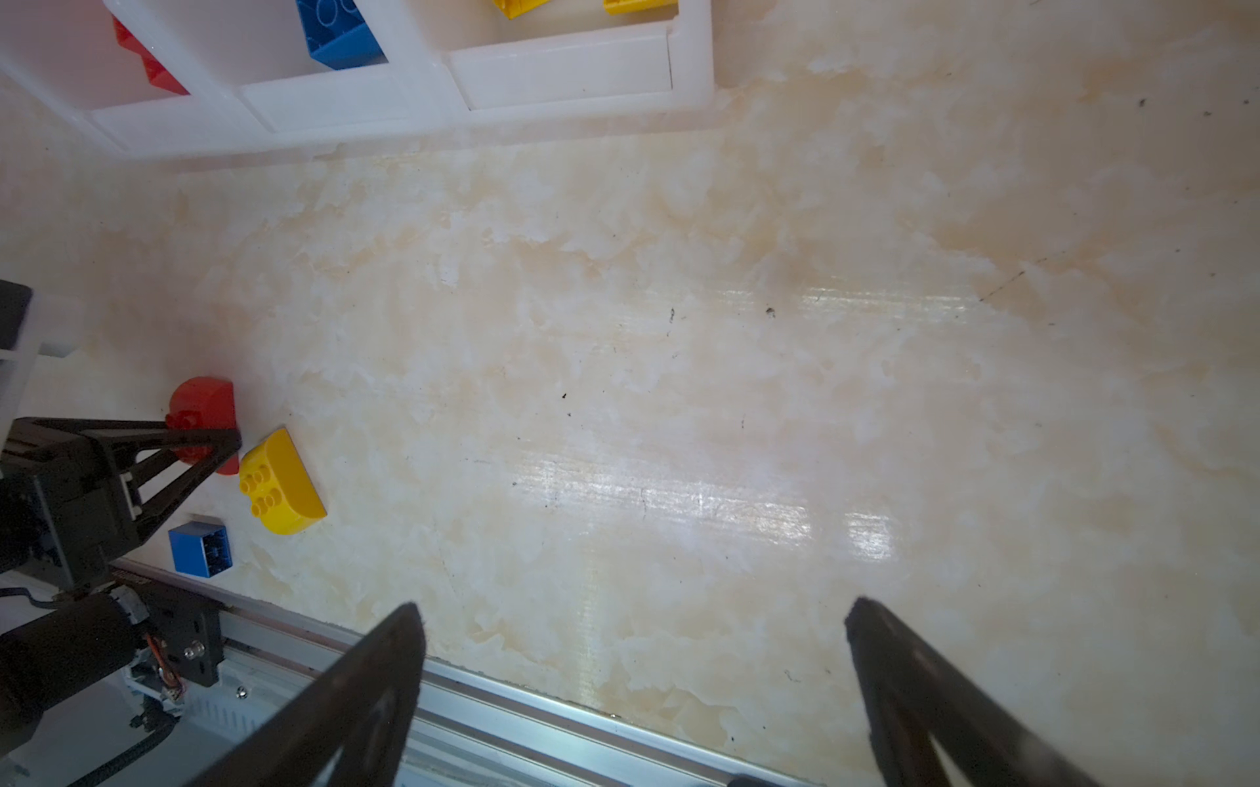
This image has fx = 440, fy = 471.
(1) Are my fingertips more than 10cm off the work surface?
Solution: Yes.
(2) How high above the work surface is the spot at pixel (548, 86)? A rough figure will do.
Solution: Roughly 4cm.
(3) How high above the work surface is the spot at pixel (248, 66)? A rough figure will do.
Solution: Roughly 4cm.
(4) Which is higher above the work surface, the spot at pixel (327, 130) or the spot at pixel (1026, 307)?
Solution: The spot at pixel (327, 130).
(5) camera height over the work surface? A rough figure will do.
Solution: Roughly 21cm.
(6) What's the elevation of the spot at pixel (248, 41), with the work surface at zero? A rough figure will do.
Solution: Roughly 4cm.
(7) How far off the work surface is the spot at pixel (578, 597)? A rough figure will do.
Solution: Roughly 0cm.
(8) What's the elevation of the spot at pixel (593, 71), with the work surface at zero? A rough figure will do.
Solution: Roughly 4cm.
